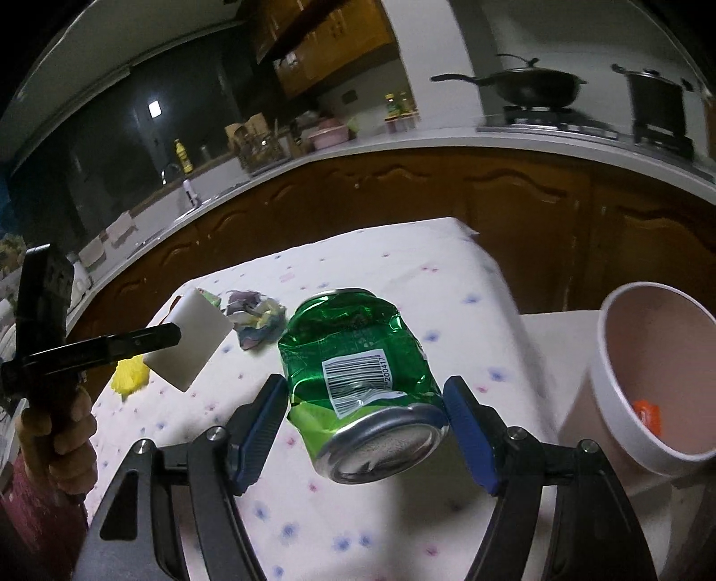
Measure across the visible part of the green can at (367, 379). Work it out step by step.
Real size ≈ 6.2 cm
Edges: (289, 411), (425, 356)
Size in pixels = √((425 − 289)² + (411 − 356)²) = 147 px
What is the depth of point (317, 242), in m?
0.518
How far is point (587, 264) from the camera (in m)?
0.521
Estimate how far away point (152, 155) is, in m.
1.286
